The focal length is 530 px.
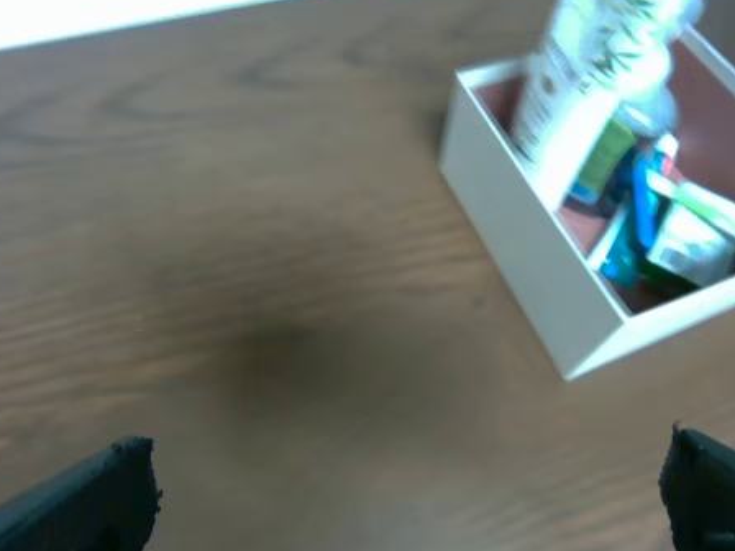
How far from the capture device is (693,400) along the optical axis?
0.328 m

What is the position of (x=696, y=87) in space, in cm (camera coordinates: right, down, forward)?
(24.2, -13.8, 37.4)

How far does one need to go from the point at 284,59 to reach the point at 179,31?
100 millimetres

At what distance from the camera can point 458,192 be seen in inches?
15.54

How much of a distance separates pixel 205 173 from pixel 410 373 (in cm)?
21.6

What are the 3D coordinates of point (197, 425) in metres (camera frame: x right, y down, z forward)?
(-0.098, 0.087, 0.316)

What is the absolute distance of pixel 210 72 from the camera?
460 mm

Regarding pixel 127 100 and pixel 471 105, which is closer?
pixel 471 105

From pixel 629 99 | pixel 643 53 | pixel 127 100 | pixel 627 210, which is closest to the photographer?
pixel 643 53

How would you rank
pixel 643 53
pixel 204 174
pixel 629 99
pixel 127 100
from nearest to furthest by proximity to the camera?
pixel 643 53
pixel 629 99
pixel 204 174
pixel 127 100

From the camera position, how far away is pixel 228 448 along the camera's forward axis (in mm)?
310

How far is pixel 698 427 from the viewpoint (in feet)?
1.048

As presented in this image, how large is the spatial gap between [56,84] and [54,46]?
48 millimetres

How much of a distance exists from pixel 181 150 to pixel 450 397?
0.903ft

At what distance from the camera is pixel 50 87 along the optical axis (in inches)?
17.57

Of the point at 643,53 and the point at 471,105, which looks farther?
the point at 471,105

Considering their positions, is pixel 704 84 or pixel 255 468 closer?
pixel 255 468

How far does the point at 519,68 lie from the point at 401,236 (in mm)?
139

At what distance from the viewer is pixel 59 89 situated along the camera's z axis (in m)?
0.446

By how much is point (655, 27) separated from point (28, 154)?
42.3 centimetres

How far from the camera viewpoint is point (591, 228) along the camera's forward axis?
1.277 feet

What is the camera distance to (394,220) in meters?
0.391

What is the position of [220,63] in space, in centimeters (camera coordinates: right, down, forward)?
(-12.6, -18.4, 46.7)
